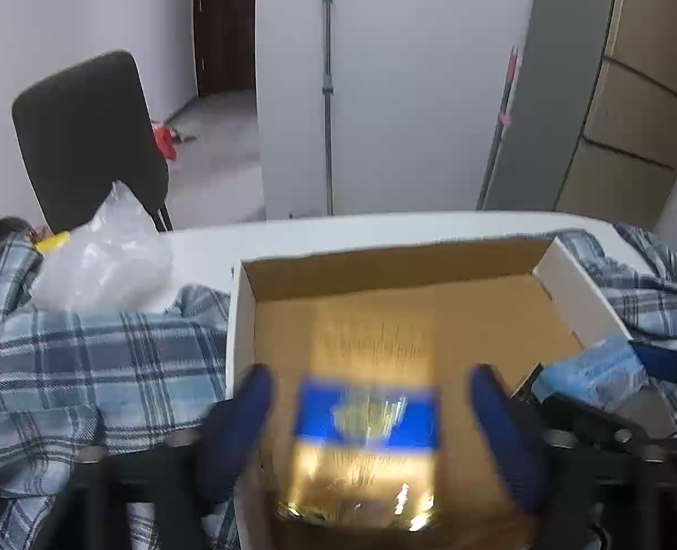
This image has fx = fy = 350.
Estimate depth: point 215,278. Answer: Approx. 26.8 cm.
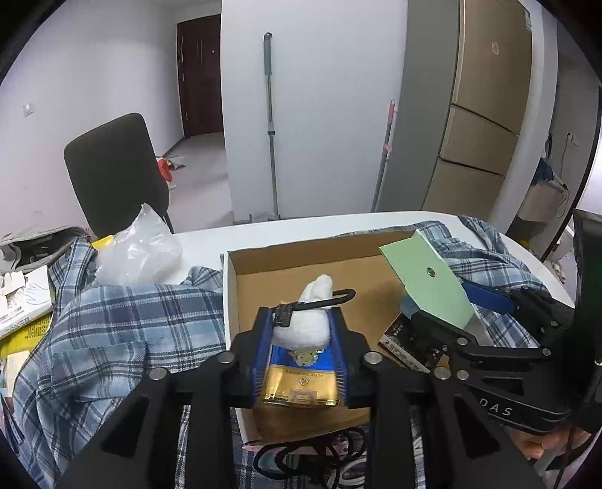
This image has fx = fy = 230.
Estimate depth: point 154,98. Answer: Approx. 197.8 cm.
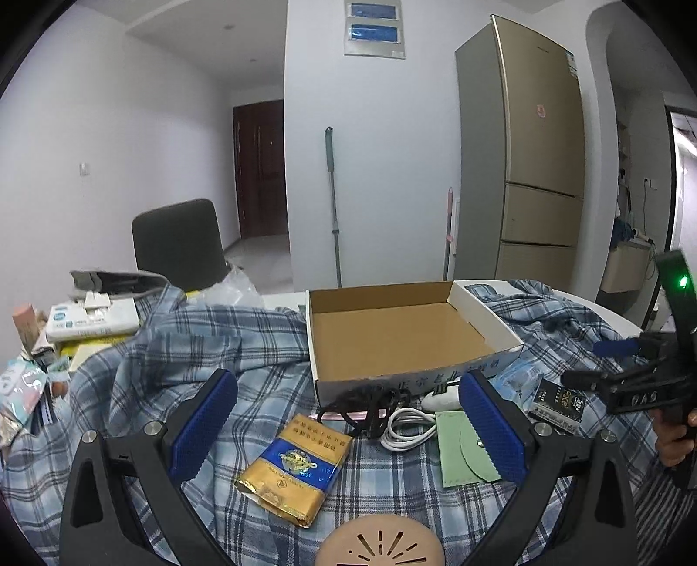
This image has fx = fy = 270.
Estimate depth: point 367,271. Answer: Approx. 150.7 cm.
